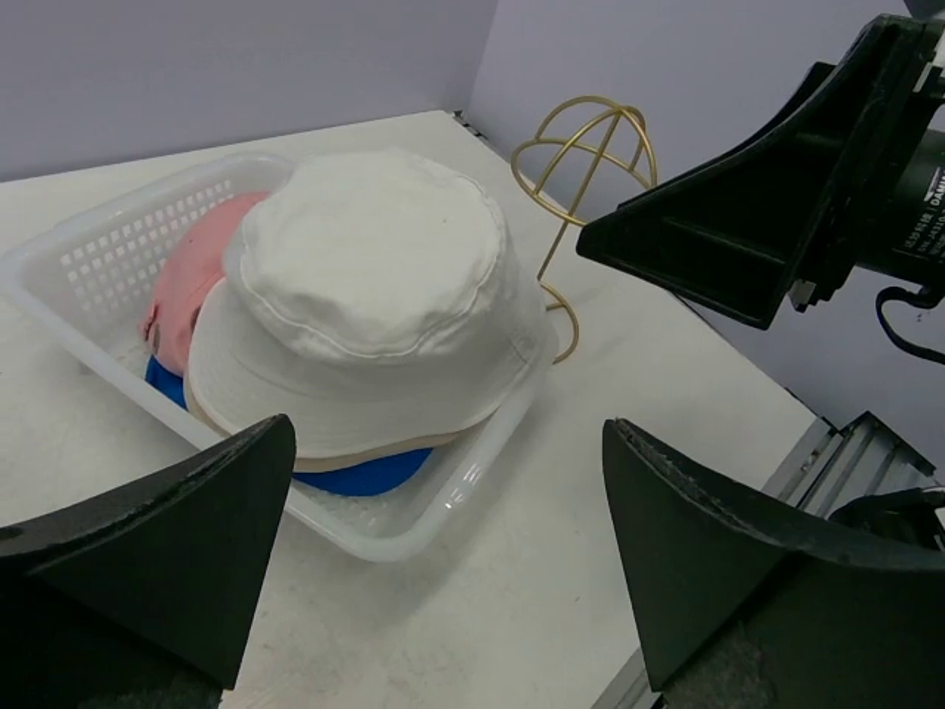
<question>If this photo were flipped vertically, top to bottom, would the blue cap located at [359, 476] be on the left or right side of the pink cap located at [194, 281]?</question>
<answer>right</answer>
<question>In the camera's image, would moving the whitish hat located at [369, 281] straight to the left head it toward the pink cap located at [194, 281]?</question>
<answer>yes</answer>
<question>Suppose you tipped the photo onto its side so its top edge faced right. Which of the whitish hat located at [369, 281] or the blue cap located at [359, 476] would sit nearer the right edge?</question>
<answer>the whitish hat</answer>
